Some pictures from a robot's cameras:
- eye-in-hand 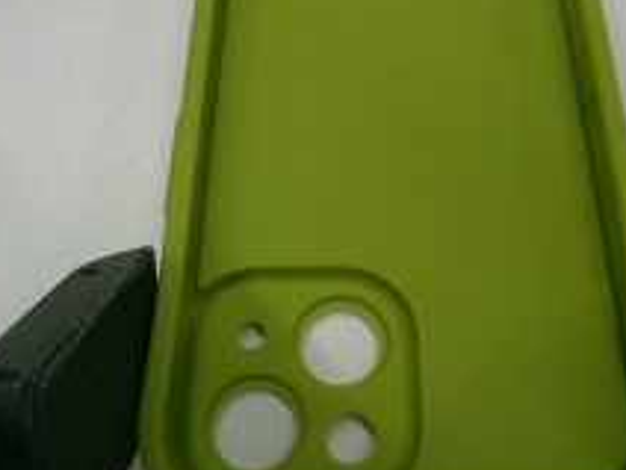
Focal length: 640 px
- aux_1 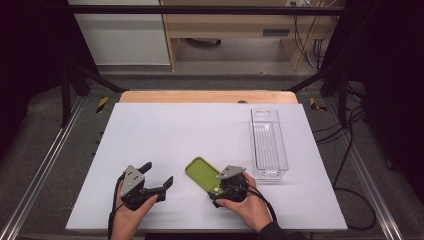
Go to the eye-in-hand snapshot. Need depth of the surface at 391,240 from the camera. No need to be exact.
Approximately 4 inches
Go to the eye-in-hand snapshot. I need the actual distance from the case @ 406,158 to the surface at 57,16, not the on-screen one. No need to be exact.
Approximately 3 inches
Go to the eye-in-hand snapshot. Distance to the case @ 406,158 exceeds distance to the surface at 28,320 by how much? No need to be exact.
Approximately 1 inch
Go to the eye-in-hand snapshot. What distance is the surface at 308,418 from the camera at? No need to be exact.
Approximately 3 inches
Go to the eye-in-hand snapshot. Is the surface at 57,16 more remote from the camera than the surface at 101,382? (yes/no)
Yes
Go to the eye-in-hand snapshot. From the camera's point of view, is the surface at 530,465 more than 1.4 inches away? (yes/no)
Yes
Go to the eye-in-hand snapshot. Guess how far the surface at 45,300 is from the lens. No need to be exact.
Approximately 3 inches
